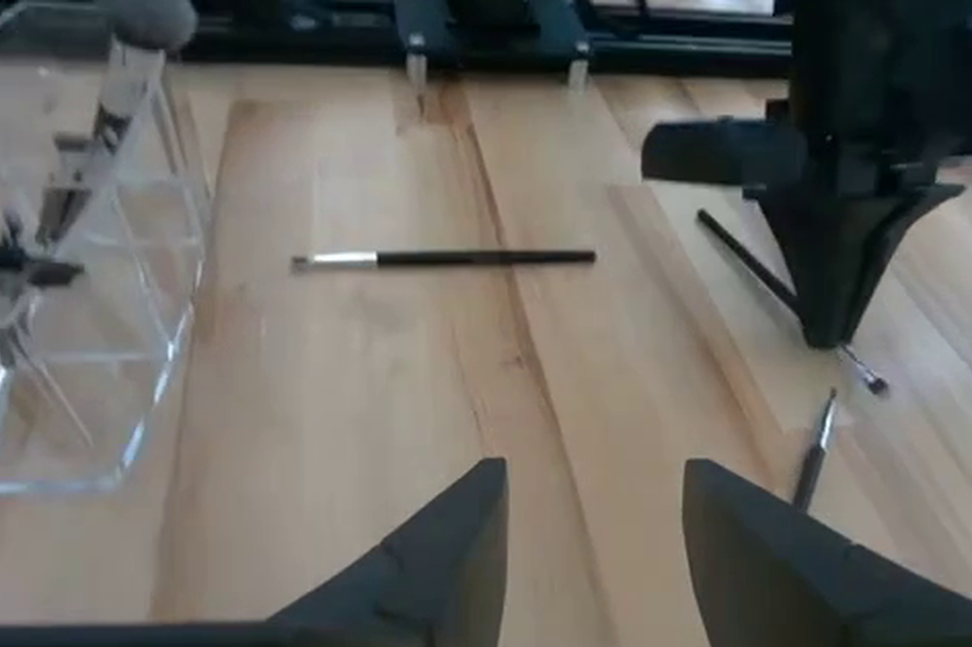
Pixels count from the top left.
Prompt: up or down in the picture so the gripper points at the glassy organizer located at (x=54, y=226)
Response: up

Prompt: Is the glassy organizer located at (x=54, y=226) to the gripper's left or to its right?
Response: left

Prompt: Along the direction of approach, how far does the glassy organizer located at (x=54, y=226) lie ahead of the tips?
Response: 0.110 m

